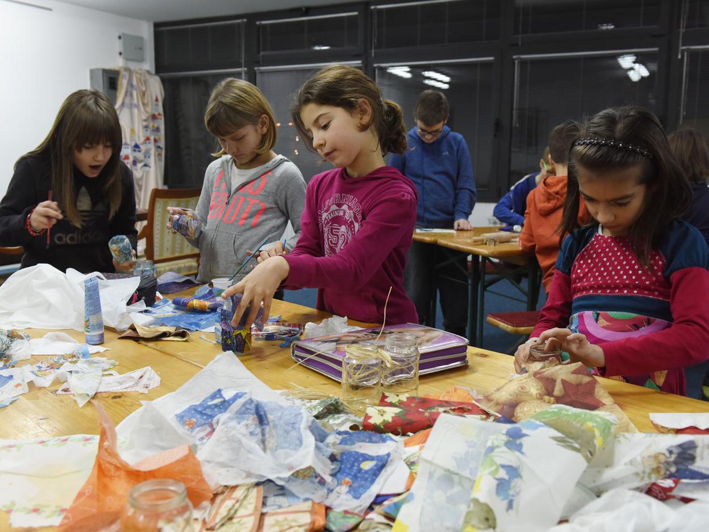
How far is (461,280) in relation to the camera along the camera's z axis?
3915mm

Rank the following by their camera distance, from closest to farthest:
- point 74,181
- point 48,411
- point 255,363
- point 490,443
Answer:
point 490,443, point 48,411, point 255,363, point 74,181

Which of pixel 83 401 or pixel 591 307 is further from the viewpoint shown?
pixel 591 307

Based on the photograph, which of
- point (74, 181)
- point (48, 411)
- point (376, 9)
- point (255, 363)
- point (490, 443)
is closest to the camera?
point (490, 443)

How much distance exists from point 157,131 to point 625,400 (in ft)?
23.4

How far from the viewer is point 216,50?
726cm

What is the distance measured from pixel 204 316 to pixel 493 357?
2.71ft

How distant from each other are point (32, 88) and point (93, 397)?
6310mm

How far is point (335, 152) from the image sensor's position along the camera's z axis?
1612 mm

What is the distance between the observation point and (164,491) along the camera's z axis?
69cm

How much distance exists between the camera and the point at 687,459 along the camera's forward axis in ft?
2.46

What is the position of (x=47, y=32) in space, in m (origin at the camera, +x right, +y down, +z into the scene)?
(-3.28, -2.49, 6.43)

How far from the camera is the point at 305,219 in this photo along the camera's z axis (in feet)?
6.11

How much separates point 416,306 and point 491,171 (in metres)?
2.54

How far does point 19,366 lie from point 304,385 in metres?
0.68

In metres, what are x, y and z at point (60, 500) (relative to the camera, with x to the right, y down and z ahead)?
(-0.40, 0.32, 0.82)

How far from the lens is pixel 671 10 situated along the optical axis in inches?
198

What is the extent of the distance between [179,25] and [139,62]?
26.6 inches

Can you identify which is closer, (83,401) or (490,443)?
(490,443)

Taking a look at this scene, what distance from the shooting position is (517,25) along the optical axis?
18.5ft

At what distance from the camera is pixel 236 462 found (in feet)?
2.79

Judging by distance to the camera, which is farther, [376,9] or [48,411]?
[376,9]

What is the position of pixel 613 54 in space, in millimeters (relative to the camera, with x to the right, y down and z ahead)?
(2262, -1844, 5316)
